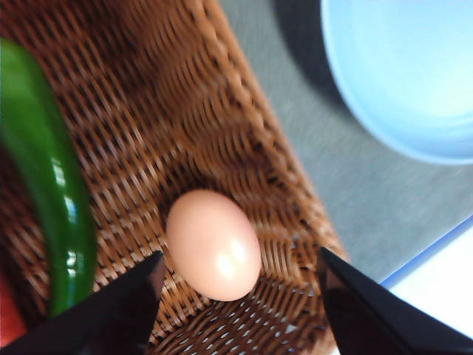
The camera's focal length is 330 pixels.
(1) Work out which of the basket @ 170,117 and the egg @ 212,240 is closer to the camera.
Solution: The egg
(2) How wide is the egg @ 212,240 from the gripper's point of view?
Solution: Around 4.4 centimeters
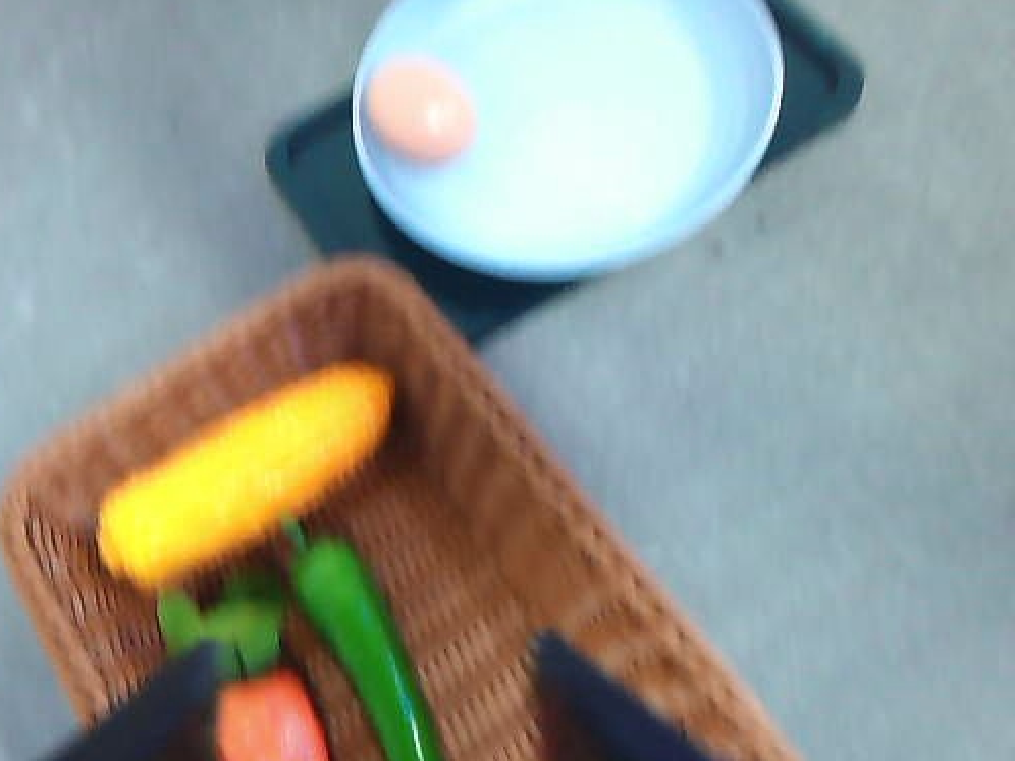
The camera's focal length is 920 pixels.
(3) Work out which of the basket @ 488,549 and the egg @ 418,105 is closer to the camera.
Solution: The basket
